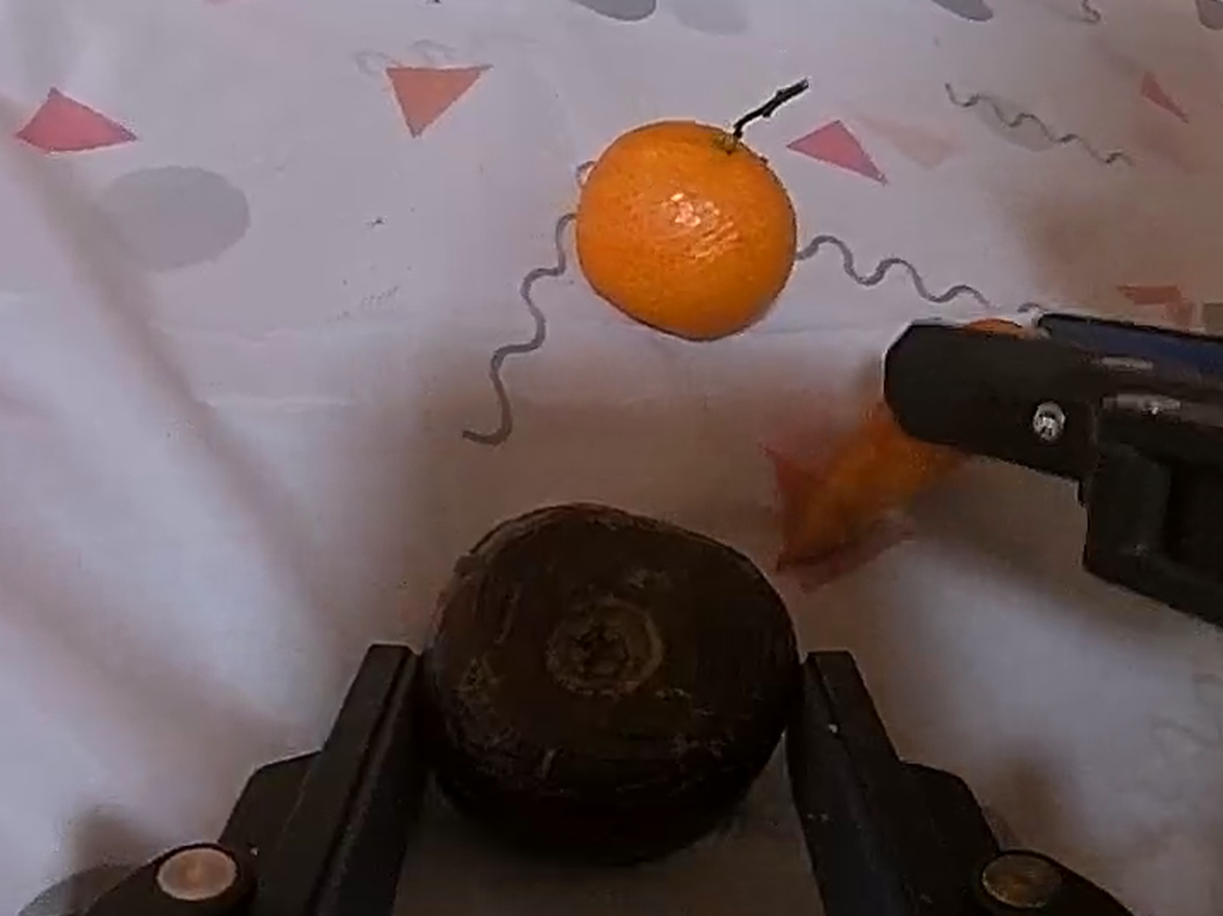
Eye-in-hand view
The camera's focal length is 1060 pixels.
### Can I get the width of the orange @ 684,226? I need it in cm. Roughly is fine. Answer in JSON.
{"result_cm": 4}

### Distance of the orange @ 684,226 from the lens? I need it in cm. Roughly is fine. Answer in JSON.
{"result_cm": 18}

